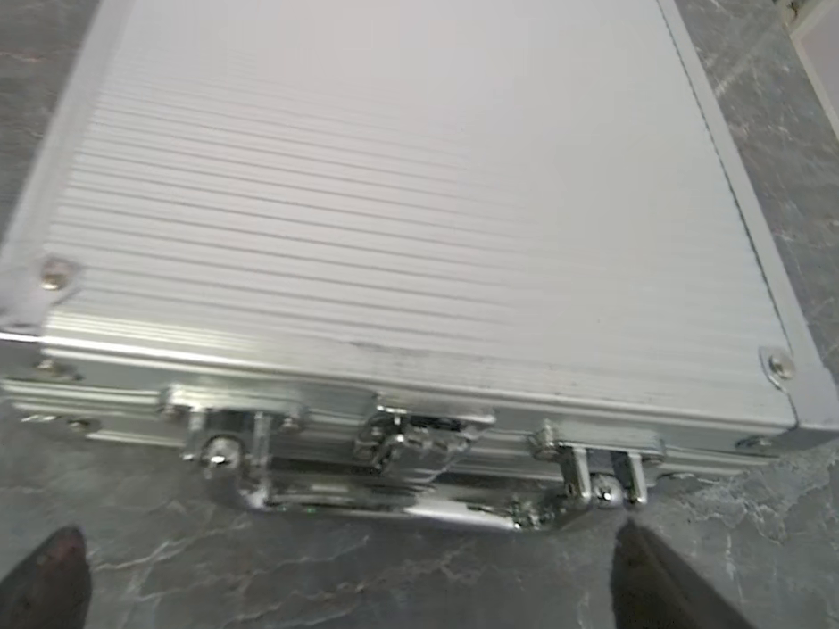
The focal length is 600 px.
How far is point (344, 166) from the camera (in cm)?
16.4
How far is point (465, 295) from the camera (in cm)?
14.9
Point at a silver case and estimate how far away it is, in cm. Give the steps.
Position in the image: (386, 260)
Endpoints: (49, 129), (795, 301)
Span in pixels = sqrt((795 - 49)^2 + (301 - 129)^2) = 766 px
Real span: about 20.6 cm
Depth = focal length * real span / span in pixels = 600 * 20.6 / 766 = 16.1 cm
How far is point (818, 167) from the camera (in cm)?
30.1
